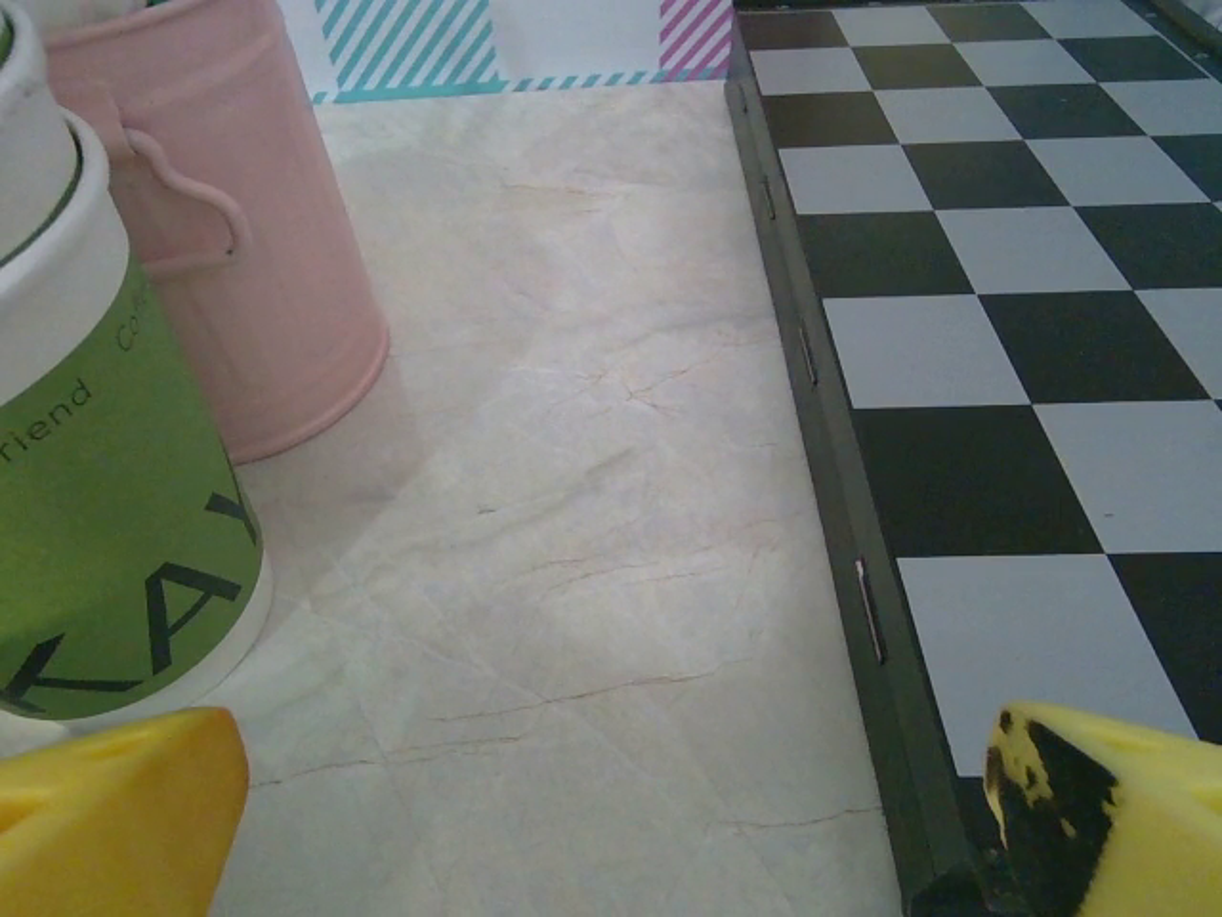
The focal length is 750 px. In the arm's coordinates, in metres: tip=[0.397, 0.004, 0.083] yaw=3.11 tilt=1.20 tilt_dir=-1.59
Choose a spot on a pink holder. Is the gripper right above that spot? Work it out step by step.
Pink holder: at (188, 86)
Going straight down, the gripper lands at: (623, 888)
Error right in the picture ~ -0.086 m
Error up in the picture ~ 0.123 m
Picture right, in the arm's axes = (cos(yaw), sin(yaw)) = (cos(3.11), sin(3.11)) = (-1.000, 0.032)
Picture up, in the arm's axes = (-sin(yaw), cos(yaw)) = (-0.032, -1.000)
Move = error right * picture right + error up * picture up = -0.086 * (-1.000, 0.032) + 0.123 * (-0.032, -1.000) = (0.082, -0.126) m
New position = tip + move = (0.397, 0.004) + (0.082, -0.126) = (0.479, -0.122) m
Distance to move = sqrt(0.082**2 + (-0.126)**2) = 0.150 m
Lined up (within 0.02 m)? 0.150 >= 0.02, so no
